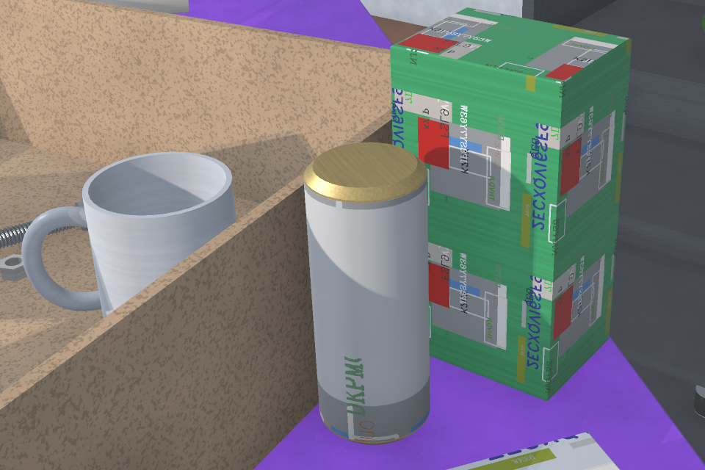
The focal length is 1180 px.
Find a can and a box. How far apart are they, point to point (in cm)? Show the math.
Can: pixel (369, 289), depth: about 50.2 cm
Box: pixel (516, 189), depth: about 52.8 cm
Gap in the image plane: about 8.0 cm
Depth gap = 52.8 - 50.2 = 2.6 cm
Straight-line distance = sqrt(gap in the image plane^2 + depth gap^2) = sqrt(8.0^2 + 2.6^2) = 8.4 cm
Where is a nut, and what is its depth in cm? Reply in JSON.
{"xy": [12, 268], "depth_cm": 68.4}
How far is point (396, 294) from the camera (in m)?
0.51
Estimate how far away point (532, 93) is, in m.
0.50
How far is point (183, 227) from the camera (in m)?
0.57
